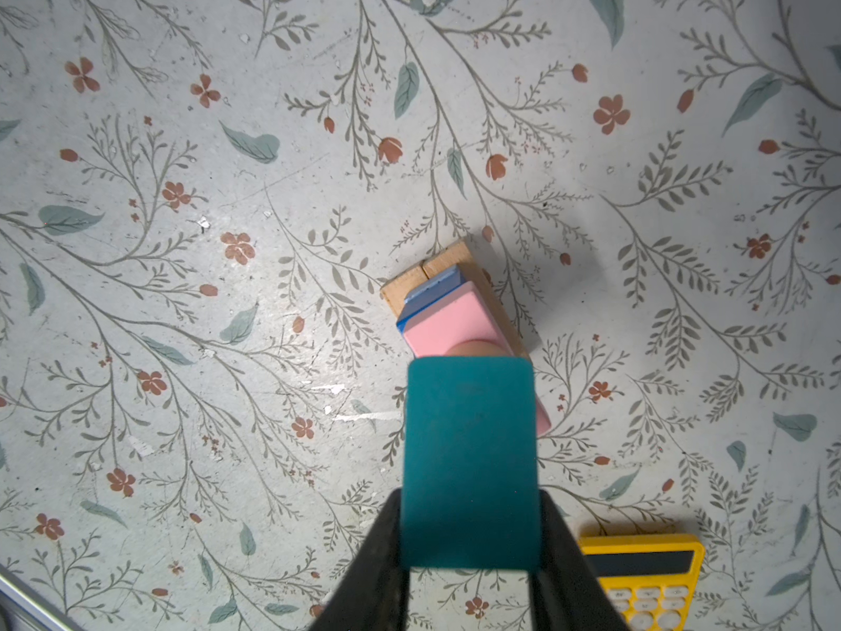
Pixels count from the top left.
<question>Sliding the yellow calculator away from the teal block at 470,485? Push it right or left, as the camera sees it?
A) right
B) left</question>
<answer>A)</answer>
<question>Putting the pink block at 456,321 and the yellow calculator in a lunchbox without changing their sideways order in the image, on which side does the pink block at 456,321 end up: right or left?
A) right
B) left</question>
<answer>B)</answer>
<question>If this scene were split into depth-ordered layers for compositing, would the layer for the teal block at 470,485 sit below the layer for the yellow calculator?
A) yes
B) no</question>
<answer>B)</answer>
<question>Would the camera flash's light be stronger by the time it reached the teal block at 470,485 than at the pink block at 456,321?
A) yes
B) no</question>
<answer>A)</answer>
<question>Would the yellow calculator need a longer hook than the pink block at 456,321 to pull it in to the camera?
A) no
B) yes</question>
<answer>B)</answer>
